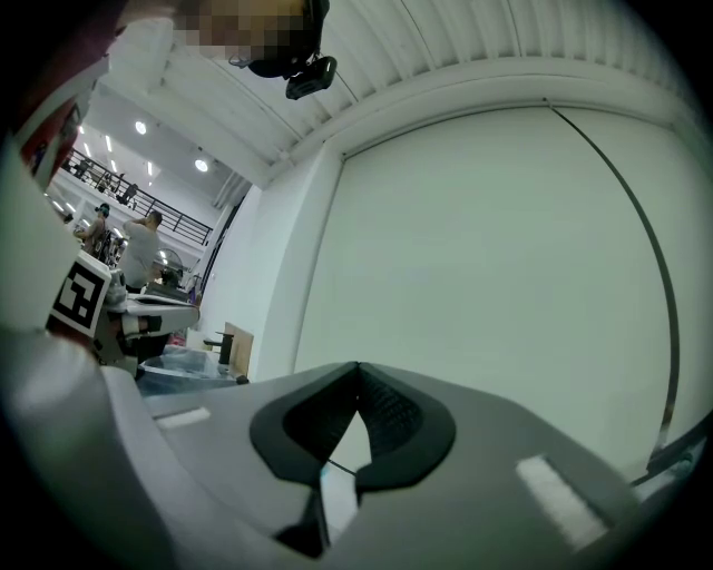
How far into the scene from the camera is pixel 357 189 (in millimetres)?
1023

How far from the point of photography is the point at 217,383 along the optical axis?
0.503 m

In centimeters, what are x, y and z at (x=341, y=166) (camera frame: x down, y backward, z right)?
(-96.8, -127.6, -15.7)

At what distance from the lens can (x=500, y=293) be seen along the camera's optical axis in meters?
0.441

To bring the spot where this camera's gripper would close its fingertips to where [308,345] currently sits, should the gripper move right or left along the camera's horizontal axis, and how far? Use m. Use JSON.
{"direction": "left", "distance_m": 0.253}

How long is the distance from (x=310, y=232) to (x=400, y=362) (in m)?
0.856

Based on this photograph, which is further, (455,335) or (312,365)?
(312,365)

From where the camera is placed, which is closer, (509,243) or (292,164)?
(509,243)

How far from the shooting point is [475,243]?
53.3cm

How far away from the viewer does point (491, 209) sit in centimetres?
52.8

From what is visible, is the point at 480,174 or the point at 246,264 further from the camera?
the point at 246,264

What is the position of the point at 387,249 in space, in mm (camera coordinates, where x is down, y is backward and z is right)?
(-133, -733, 121)

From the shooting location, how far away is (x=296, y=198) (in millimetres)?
1023

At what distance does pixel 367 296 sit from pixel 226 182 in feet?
20.033

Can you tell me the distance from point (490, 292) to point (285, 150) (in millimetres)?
2178

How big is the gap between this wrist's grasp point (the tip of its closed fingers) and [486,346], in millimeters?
517

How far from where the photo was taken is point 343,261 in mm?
856

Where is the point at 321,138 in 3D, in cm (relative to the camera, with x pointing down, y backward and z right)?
(-129.5, -125.8, -35.2)

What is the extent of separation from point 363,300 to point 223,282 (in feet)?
5.204

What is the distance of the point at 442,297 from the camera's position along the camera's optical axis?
54.0cm

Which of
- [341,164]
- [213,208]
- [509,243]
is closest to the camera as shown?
[509,243]

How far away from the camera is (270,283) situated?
816 millimetres

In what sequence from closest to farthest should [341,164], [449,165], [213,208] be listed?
[449,165], [341,164], [213,208]

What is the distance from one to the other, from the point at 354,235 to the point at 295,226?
34.6cm

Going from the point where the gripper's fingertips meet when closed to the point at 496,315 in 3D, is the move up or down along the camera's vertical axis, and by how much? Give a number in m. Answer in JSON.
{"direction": "down", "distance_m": 0.057}

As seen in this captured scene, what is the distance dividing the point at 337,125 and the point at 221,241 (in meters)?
5.291

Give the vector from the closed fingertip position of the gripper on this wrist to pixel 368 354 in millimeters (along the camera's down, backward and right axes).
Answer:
(234, -510, 39)
